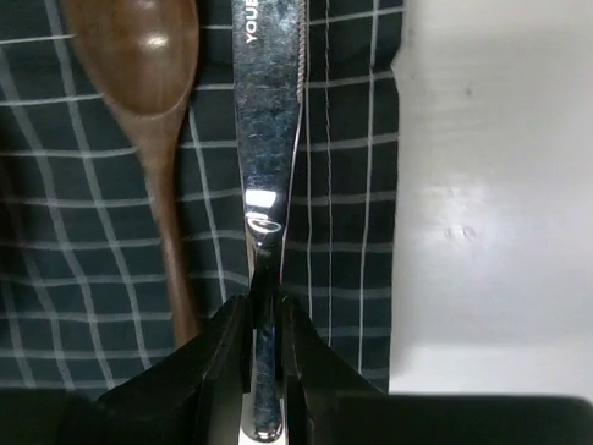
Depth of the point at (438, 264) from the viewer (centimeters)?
16.5
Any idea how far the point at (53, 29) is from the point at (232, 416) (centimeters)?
11.0
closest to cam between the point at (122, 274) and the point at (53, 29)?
point at (53, 29)
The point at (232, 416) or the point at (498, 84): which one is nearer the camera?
point at (232, 416)
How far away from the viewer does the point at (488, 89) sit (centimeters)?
13.7
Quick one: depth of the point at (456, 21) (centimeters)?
13.0
